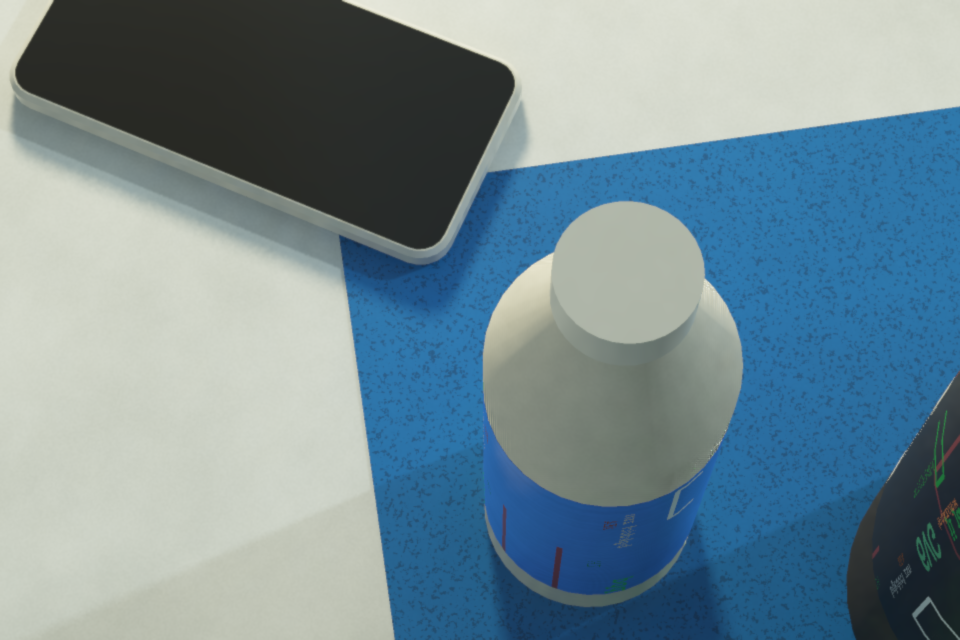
Of the bottle at (605, 406) and the phone at (285, 106), the one sitting further away is the phone.
Depth comparison of pixel (695, 478) and pixel (373, 442): the farther is pixel (373, 442).
The z-distance from the camera to pixel (185, 31) is six hundred millimetres.
Of pixel (949, 605) and pixel (236, 107), the shallower in depth is pixel (949, 605).
From the lens, pixel (538, 564) is about five hundred nineteen millimetres away.
